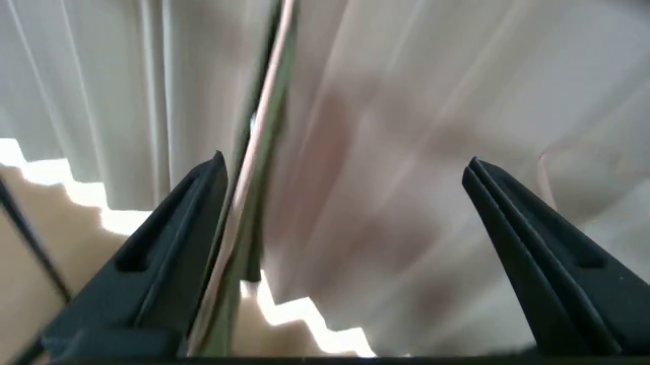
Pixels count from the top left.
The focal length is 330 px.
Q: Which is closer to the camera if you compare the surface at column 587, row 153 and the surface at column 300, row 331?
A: the surface at column 587, row 153
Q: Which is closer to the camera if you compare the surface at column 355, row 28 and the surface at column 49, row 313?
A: the surface at column 355, row 28
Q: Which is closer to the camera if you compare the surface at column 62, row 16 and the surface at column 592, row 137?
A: the surface at column 592, row 137
